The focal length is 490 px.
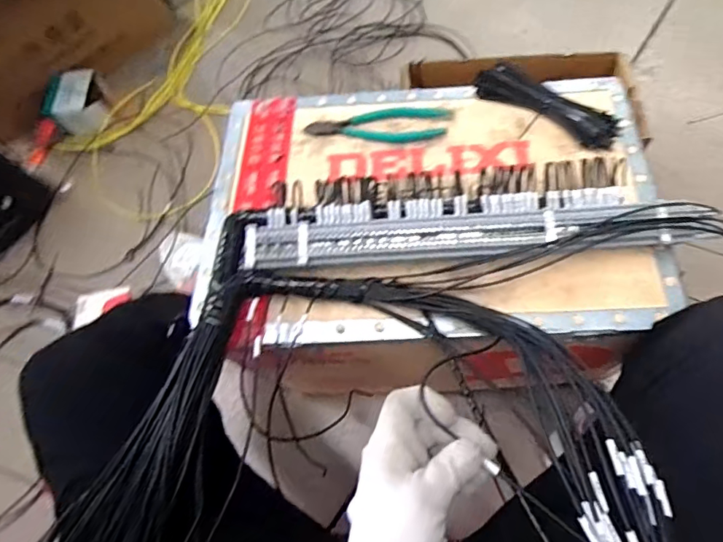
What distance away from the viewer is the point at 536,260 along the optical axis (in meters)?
0.462

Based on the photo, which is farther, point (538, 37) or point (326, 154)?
point (538, 37)

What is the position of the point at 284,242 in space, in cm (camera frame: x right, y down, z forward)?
(-7.4, -3.1, 50.2)

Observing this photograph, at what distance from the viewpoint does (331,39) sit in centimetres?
123.6

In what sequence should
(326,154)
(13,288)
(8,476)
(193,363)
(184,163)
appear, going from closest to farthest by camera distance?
(193,363) → (326,154) → (8,476) → (13,288) → (184,163)

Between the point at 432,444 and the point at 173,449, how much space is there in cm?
22.6

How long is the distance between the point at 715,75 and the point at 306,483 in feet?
4.113

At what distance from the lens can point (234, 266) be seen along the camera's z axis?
515 mm

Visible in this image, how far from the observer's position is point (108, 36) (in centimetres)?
119.5

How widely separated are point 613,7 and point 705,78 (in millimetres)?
314

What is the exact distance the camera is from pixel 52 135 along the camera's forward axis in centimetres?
119.4

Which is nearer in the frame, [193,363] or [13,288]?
[193,363]

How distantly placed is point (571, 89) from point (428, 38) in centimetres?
75.3

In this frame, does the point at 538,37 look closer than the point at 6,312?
No

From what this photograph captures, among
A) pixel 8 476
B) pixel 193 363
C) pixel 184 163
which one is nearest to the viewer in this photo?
pixel 193 363

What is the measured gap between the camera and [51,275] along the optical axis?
3.465 ft

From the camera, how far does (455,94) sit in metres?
0.607

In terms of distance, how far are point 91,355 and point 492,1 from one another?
1.236 metres

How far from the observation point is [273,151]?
611 mm

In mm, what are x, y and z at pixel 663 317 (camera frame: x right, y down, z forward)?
(299, 45, 455)

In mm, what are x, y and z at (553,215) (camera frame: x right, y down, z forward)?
(193, -56, 461)

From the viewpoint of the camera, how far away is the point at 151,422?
0.462 meters

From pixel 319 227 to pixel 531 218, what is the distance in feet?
0.704
